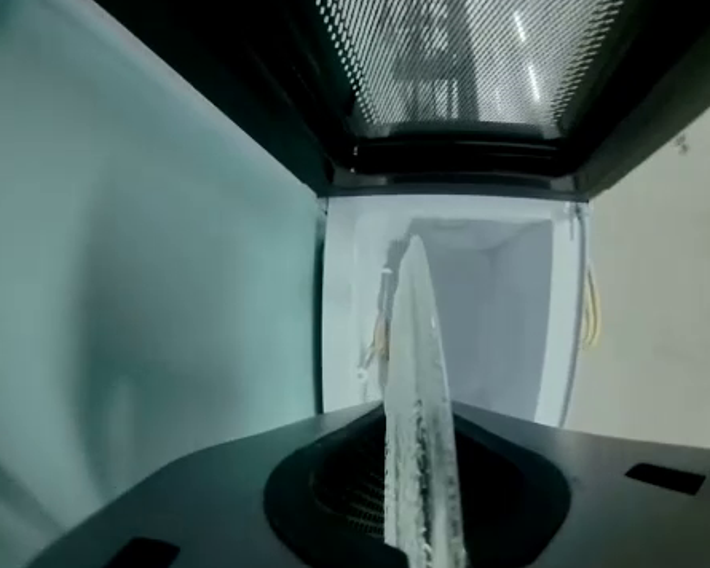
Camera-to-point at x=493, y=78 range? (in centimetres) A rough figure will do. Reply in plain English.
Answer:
The estimated depth of the point at x=493, y=78 from the camera is 8 centimetres.
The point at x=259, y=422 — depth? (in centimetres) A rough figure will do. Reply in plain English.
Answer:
The camera is separated from the point at x=259, y=422 by 18 centimetres.
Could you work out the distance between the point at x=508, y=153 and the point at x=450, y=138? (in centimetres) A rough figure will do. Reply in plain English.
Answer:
The segment joining the point at x=508, y=153 and the point at x=450, y=138 has a length of 4 centimetres.
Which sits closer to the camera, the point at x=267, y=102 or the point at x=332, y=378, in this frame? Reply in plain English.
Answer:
Of the point at x=267, y=102 and the point at x=332, y=378, the shallower in depth is the point at x=267, y=102.
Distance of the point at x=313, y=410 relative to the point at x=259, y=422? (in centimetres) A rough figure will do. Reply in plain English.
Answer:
As the crow flies, the point at x=259, y=422 to the point at x=313, y=410 is 8 centimetres.
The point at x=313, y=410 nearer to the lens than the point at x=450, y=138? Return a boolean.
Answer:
False
